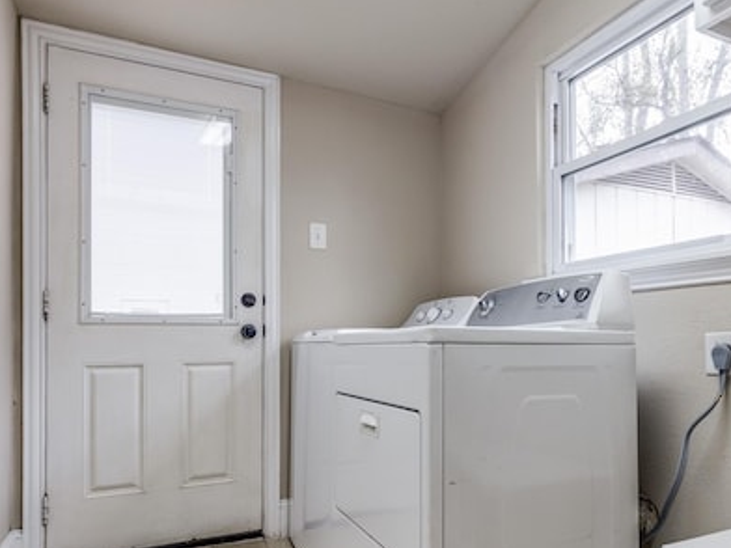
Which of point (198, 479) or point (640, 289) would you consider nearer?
point (640, 289)

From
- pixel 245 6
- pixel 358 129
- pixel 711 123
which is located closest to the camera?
pixel 711 123

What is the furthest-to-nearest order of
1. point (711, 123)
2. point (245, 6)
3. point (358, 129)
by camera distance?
point (358, 129)
point (245, 6)
point (711, 123)

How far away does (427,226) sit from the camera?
273 centimetres

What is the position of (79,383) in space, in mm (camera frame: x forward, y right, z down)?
(2193, -1050, 417)

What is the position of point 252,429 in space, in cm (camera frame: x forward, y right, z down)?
(237, -47, 66)

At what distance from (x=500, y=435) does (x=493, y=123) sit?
1.54m

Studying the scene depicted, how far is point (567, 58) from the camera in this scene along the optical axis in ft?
6.32

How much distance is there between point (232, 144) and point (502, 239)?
3.98ft

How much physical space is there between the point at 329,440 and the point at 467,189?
4.35 ft

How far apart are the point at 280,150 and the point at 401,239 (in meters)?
0.68

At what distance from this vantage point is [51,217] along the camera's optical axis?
2.22m

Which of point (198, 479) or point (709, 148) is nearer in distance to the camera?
point (709, 148)

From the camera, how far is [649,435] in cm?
145

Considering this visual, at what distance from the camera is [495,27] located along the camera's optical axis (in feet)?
7.21

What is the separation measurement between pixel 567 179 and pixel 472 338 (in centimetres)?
104

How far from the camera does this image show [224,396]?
7.70 ft

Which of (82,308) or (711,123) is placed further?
(82,308)

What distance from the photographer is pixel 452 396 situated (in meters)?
1.13

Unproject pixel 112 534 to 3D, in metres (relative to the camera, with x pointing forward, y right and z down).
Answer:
(2.17, -0.95, 0.99)

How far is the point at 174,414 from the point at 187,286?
0.52 meters

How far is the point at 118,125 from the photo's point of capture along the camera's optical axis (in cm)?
235

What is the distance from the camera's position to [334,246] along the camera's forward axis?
8.41 ft
